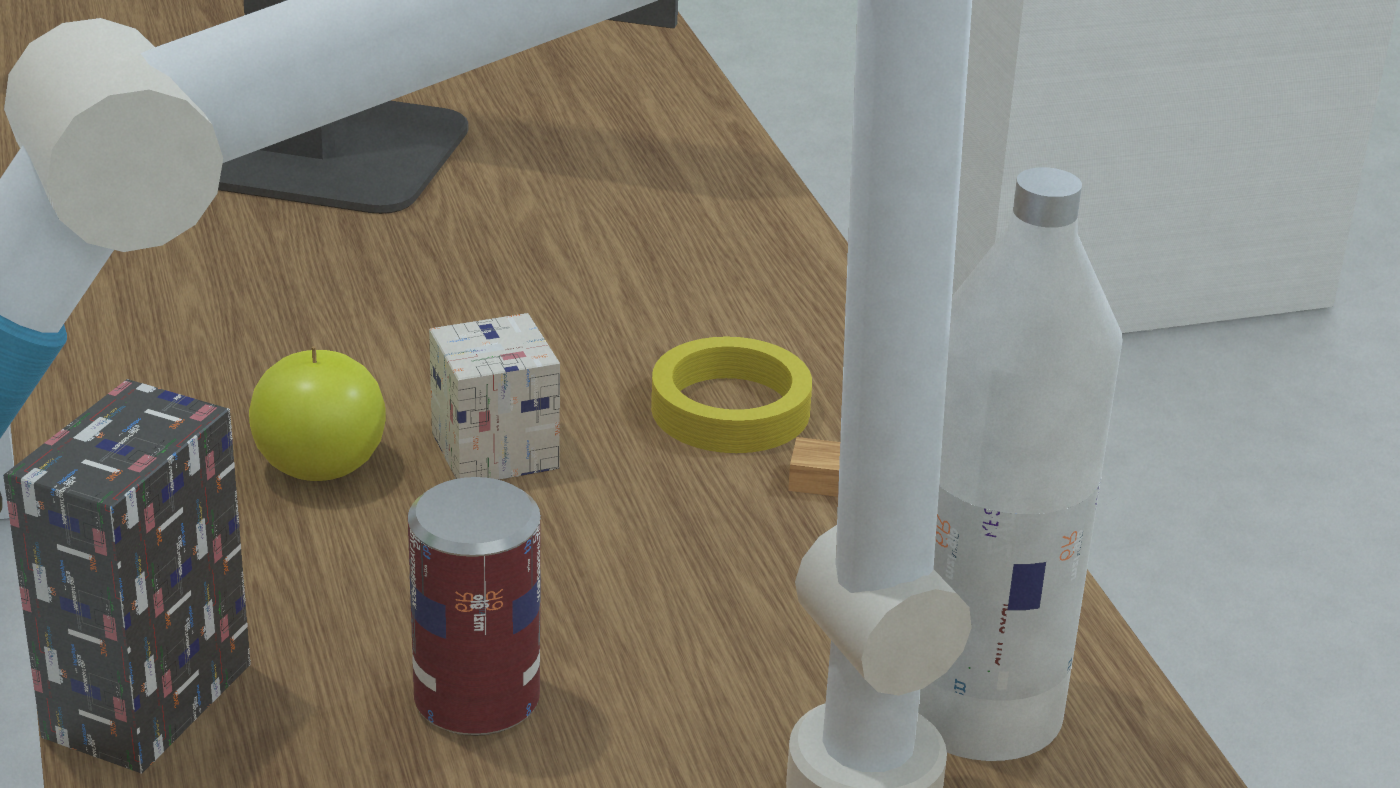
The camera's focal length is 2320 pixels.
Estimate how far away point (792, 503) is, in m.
1.391
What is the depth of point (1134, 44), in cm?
287.9
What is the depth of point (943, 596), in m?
1.077
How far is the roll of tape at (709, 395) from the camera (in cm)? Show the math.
Real span ≈ 9.9 cm
Endpoints: (652, 395), (810, 395)
Span in pixels = 810 − 652 = 158 px
Distance from the camera = focal length × real span ÷ span in pixels = 2320 × 9.9 ÷ 158 = 145.4 cm
